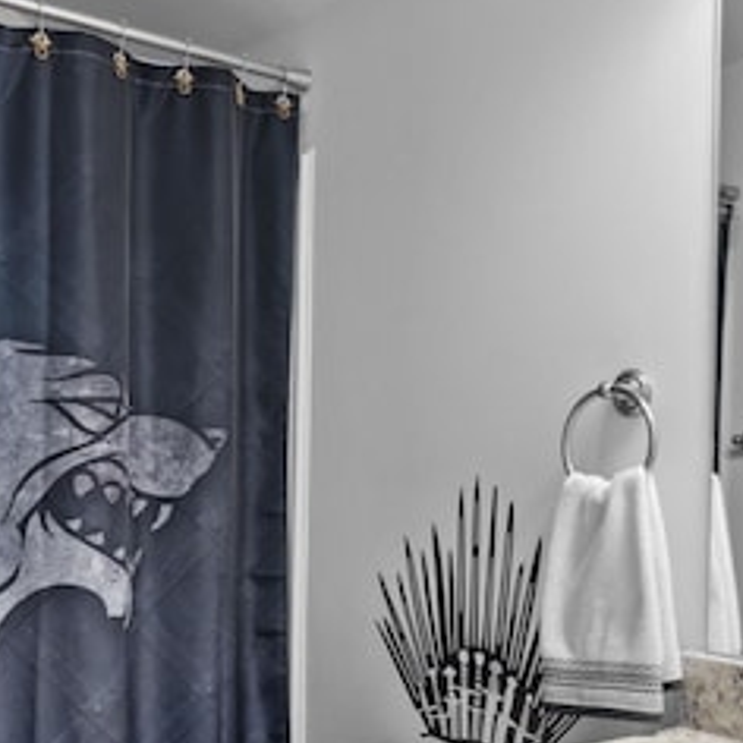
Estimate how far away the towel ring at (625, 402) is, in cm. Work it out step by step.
Edge pixels: (641, 371), (641, 466)
Actual size ≈ 13.2 cm
Size in the image = 466 - 371 = 95 px
Focal length ≈ 1030 px
Depth = focal length * actual size / size in the image = 1030 * 13.2 / 95 = 143.1 cm
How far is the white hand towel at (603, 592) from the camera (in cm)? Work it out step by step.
Edge pixels: (595, 475), (616, 714)
Actual size ≈ 31.6 cm
Size in the image = sqrt((616 - 595)^2 + (714 - 475)^2) = 240 px
Depth = focal length * actual size / size in the image = 1030 * 31.6 / 240 = 135.6 cm
